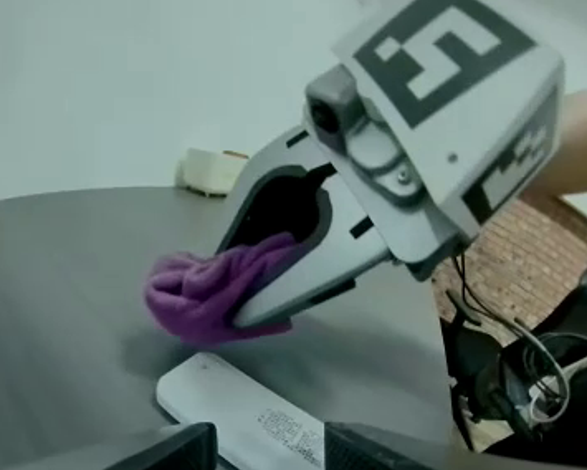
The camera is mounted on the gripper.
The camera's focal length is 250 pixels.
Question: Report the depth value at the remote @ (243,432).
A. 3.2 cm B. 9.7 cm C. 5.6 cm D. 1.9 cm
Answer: B. 9.7 cm

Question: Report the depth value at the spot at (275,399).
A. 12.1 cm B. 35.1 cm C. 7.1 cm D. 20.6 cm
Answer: A. 12.1 cm

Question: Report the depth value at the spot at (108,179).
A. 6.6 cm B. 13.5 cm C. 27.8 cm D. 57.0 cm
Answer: D. 57.0 cm

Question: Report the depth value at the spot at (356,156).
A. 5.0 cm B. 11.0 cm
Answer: B. 11.0 cm

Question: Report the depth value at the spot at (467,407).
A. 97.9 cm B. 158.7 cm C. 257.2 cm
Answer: A. 97.9 cm

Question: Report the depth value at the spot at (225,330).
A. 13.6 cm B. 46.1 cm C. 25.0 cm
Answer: A. 13.6 cm

